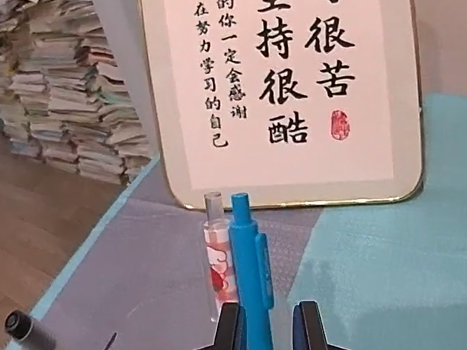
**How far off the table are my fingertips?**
~10.8 centimetres

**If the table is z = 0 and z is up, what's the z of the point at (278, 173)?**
~2.6 centimetres

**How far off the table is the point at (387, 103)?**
~6.6 centimetres

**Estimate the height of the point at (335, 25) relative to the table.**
~11.6 centimetres

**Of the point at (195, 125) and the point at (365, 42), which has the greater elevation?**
the point at (365, 42)

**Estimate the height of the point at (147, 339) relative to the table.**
~0.0 centimetres

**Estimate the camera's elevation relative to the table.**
~22.3 centimetres

